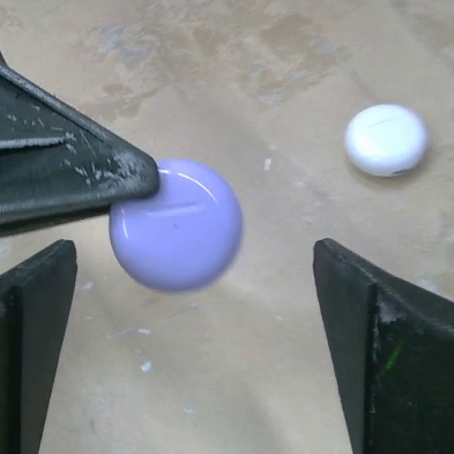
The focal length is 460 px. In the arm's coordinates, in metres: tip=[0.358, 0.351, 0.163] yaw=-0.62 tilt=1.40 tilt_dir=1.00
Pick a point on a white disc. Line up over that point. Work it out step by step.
White disc: pixel (387, 139)
Going straight down, the gripper lands at: (201, 257)
Offset right in the image ≈ 0.090 m
Offset up in the image ≈ 0.111 m
Image right, in the arm's axes = (cos(yaw), sin(yaw)) = (cos(-0.62), sin(-0.62)) = (0.814, -0.581)
Image up, in the arm's axes = (-sin(yaw), cos(yaw)) = (0.581, 0.814)
Move = offset right × image right + offset up × image up = 0.090 × (0.814, -0.581) + 0.111 × (0.581, 0.814) = (0.138, 0.038) m
New position = tip + move = (0.358, 0.351) + (0.138, 0.038) = (0.496, 0.389) m
Distance to move = √(0.138² + 0.038²) = 0.143 m
Lined up to begin with (within 0.02 m)? 0.143 ≥ 0.02, so no
